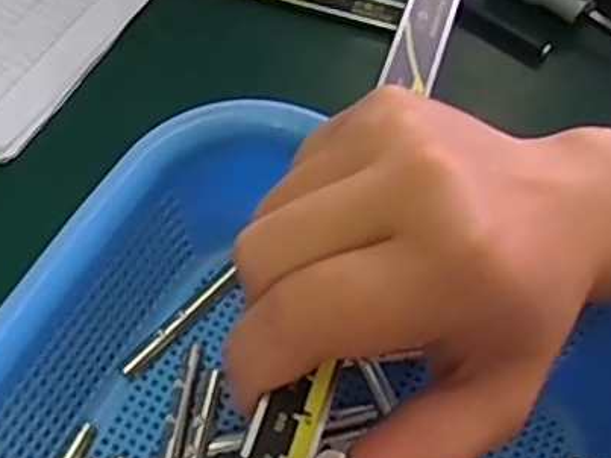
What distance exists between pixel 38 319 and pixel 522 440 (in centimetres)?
17.7

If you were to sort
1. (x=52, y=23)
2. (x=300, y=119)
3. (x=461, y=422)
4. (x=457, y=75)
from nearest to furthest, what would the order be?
1. (x=461, y=422)
2. (x=300, y=119)
3. (x=52, y=23)
4. (x=457, y=75)

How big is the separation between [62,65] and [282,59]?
111mm

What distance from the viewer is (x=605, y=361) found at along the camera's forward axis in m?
0.31

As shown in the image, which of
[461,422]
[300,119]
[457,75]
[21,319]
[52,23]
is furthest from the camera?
[457,75]

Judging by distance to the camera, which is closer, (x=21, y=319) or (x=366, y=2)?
(x=21, y=319)

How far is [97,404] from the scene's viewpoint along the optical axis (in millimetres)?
304

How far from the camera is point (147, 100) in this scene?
1.489 ft

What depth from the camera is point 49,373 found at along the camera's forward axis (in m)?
0.27

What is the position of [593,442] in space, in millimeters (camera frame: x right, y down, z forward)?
(102, 75, 310)

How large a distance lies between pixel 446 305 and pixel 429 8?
0.13 m

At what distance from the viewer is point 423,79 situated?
26.0 cm

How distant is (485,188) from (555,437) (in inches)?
6.03

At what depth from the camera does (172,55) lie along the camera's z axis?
437mm

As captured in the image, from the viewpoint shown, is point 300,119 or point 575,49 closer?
point 300,119

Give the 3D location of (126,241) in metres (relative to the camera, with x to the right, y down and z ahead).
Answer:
(-0.060, 0.004, 0.284)

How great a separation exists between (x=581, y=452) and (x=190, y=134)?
0.18 m

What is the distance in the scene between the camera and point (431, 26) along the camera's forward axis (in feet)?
0.89

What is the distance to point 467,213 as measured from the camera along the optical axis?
0.18m

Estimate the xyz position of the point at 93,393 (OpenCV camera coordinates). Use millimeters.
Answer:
(-75, 58, 304)

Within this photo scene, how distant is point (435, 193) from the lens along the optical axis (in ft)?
0.61

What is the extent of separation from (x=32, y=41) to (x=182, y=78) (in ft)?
0.29

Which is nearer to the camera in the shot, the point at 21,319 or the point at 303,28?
the point at 21,319
